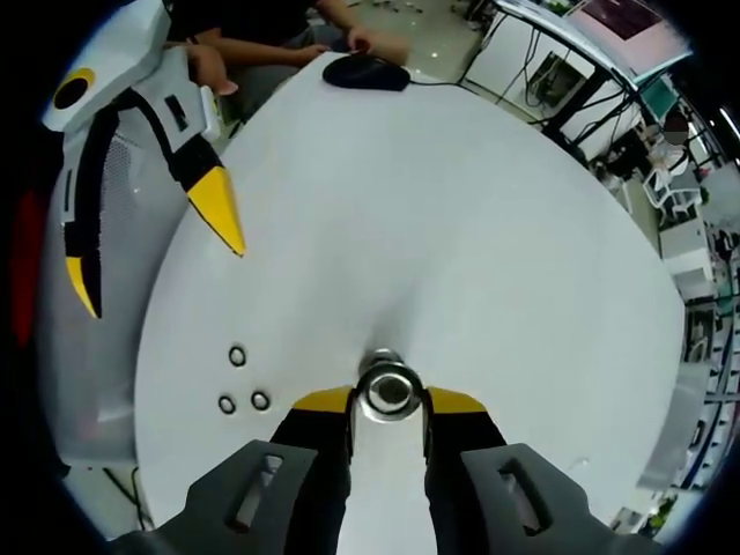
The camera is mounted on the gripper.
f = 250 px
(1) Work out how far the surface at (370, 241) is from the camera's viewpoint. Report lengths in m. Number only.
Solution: 0.207
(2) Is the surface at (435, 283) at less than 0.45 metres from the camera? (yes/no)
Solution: yes
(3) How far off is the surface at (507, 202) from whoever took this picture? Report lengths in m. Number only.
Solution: 0.231
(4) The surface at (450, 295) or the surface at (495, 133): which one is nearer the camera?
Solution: surface at (450, 295)
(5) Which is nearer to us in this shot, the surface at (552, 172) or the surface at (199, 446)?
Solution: surface at (199, 446)
